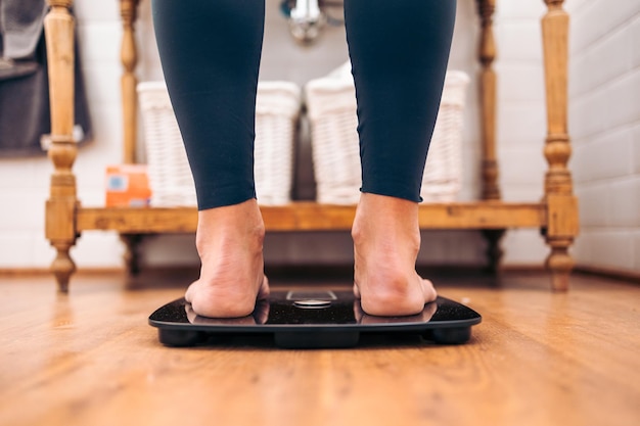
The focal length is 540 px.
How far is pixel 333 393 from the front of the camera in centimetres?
44

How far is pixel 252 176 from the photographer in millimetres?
633

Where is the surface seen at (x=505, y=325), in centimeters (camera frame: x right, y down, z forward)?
(26, 16, 75)

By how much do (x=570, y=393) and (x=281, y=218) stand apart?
2.55 ft

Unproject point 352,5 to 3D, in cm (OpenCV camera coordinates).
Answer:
(4, -23, 59)

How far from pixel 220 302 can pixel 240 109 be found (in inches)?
9.0

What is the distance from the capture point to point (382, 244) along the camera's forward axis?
2.10 ft

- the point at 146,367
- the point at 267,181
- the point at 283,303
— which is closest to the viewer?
the point at 146,367

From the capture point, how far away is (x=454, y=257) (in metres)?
1.64

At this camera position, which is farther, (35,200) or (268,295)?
(35,200)

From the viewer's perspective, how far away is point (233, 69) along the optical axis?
0.59 m

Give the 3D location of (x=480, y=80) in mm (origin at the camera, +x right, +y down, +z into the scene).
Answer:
(464, -385, 1559)

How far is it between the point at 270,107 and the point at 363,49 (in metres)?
0.66

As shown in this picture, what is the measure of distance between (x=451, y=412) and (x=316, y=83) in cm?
93

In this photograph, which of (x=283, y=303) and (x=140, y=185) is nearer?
(x=283, y=303)

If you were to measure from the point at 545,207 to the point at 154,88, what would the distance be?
0.91 m

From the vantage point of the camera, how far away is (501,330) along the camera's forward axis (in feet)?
2.33

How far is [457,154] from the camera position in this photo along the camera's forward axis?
1229 mm

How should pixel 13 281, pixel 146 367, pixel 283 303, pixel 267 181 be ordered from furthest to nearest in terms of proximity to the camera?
pixel 13 281 > pixel 267 181 > pixel 283 303 > pixel 146 367

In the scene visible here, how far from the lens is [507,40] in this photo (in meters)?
1.62

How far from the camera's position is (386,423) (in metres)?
0.37

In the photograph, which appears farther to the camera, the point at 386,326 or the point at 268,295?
the point at 268,295

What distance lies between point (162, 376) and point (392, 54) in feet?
1.32
